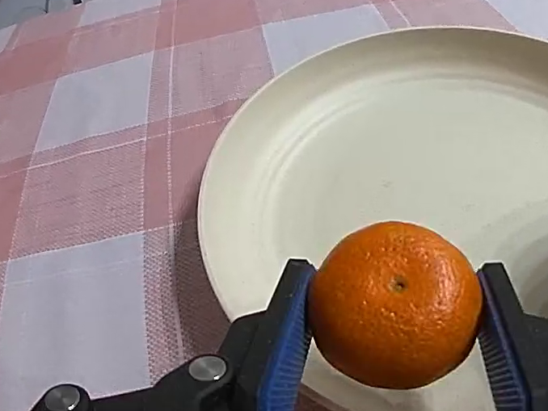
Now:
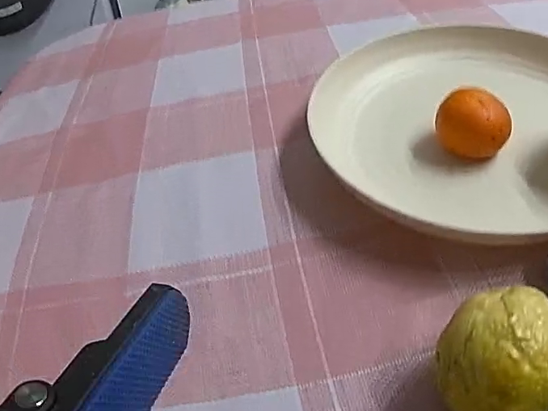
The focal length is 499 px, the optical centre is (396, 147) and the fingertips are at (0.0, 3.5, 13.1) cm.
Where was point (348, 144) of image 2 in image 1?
[265, 227]
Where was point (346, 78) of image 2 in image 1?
[268, 120]
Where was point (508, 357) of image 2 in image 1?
out of view
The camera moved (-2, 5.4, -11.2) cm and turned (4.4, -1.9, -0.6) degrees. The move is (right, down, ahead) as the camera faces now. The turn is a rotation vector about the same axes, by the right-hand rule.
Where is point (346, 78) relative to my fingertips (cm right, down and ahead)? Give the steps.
Match in image 1: (268, 120)
Lens distortion: small
Corrected for the turn = (268, 120) rotated by (-4.4, 1.9, 0.6) degrees = (286, 157)
Shift in y = 157 - 78 = 79 px
Pixels from centre = 157 - 147 = 10 px
Depth = (focal length * move down - pixels from centre * move ahead) / shift = (499 * 5.4 - 10 * (-11.2)) / 79 = (2694.6 - (-112)) / 79 = 2806.6 / 79 = 35.5 cm
Right of the camera = (x - centre x) * depth / focal length = (346 - 396) * 35.5 / 499 = -3.6 cm
Down from the camera = (y - centre y) * depth / focal length = (78 - 147) * 35.5 / 499 = -4.9 cm
From the fingertips = (right, down, depth) - fingertips = (-3.6, -4.9, 35.5) - (0.0, 3.5, 13.1) = (-3.6, -8.4, 22.4) cm
Would closing now pinch that exact spot? no
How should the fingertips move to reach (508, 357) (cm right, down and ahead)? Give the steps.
Match in image 1: out of view, so can't triangulate
Depth ~ 15.9 cm
Right of the camera ~ 3.9 cm
Down from the camera ~ 7.3 cm
From the fingertips = (right, down, depth) - fingertips = (3.9, 7.3, 15.9) - (0.0, 3.5, 13.1) = (3.9, 3.8, 2.8) cm
Would closing now pinch that exact spot? no
